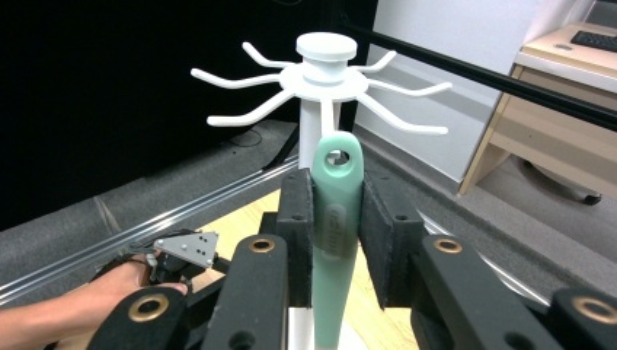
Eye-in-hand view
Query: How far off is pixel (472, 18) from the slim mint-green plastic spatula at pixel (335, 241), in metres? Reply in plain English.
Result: The real-world distance between the slim mint-green plastic spatula at pixel (335, 241) and pixel (472, 18) is approximately 1.384 m.
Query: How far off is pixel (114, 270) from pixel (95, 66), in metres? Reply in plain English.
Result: The real-world distance between pixel (95, 66) and pixel (114, 270) is approximately 0.946 m.
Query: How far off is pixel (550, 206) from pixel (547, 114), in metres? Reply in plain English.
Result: The real-world distance between pixel (547, 114) and pixel (550, 206) is approximately 0.614 m.
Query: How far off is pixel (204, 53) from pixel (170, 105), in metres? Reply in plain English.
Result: The real-world distance between pixel (170, 105) and pixel (204, 53) is approximately 0.256 m.
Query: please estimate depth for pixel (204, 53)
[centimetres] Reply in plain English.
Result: Pixel (204, 53) has a depth from the camera of 127.5 cm.
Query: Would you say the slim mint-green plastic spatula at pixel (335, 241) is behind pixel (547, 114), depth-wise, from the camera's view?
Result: no
